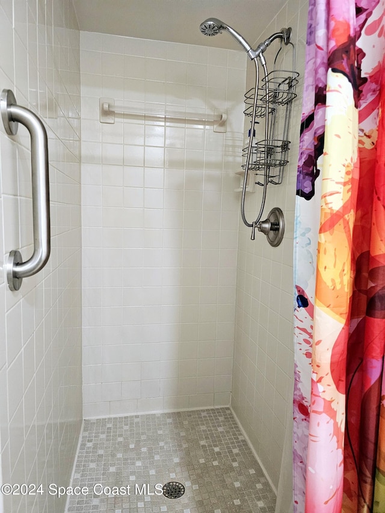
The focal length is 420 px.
The point at (x=222, y=200) and the horizontal towel bar at pixel (x=162, y=113) sit about fifty-four centimetres from each other.
From the lens, the flexible metal shower hose at pixel (x=249, y=147) is about one hundred seventy-seven centimetres away.
The distance from the camera to the horizontal towel bar at pixel (x=162, y=113) comes out to two hundred six centimetres.
The point at (x=222, y=200) sits two hundred twenty-two centimetres from the camera.
Looking through the camera, the point at (x=233, y=430) is about two hundred fifteen centimetres away.
Measured from the camera, the point at (x=186, y=307) is two hundred twenty-six centimetres away.
Straight-line distance, the flexible metal shower hose at pixel (x=249, y=147) to the point at (x=129, y=329): one hundred twelve centimetres.
From where the picture was taken, the point at (x=129, y=329) is about two hundred twenty-one centimetres away.
